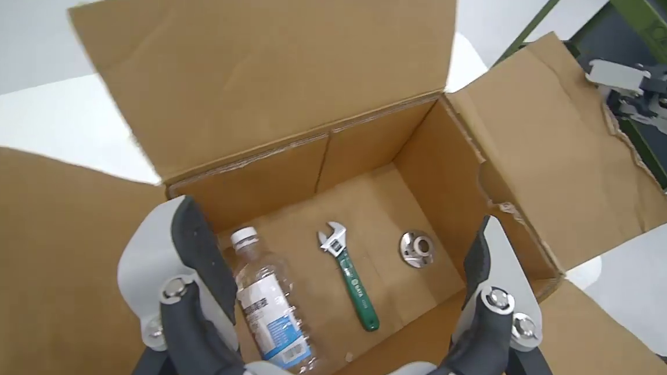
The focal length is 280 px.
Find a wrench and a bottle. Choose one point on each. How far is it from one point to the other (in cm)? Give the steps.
Wrench: at (349, 276), depth ~ 36.9 cm
Bottle: at (268, 296), depth ~ 28.7 cm
Difference across the image ~ 8.6 cm
Depth difference = 36.9 - 28.7 = 8.2 cm
Distance = sqrt(difference across the image**2 + depth difference**2) = sqrt(8.6**2 + 8.2**2) = 11.9 cm
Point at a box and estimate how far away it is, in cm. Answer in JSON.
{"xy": [284, 71], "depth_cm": 21.6}
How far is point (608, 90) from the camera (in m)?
0.274
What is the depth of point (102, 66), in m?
0.160
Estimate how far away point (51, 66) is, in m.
1.015
